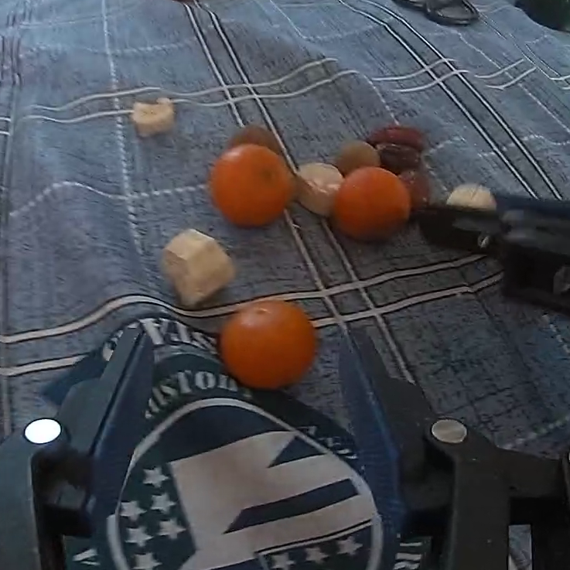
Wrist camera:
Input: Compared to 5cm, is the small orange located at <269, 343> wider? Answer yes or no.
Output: No.
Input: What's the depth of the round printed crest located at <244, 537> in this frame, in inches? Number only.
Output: 4.8
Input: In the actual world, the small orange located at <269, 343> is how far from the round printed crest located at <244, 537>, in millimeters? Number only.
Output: 63
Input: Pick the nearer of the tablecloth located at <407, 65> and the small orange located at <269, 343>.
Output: small orange
